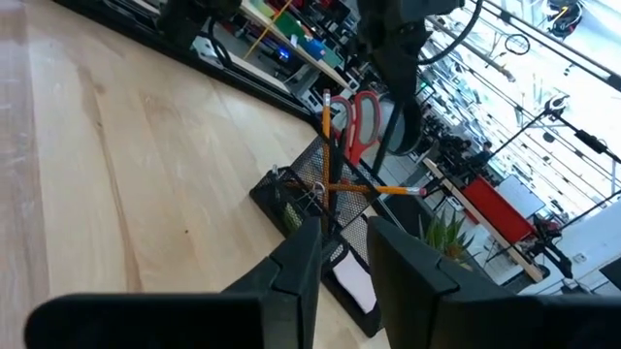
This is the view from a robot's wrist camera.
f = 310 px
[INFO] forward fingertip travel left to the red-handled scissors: 30.9 cm
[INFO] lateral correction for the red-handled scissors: Right
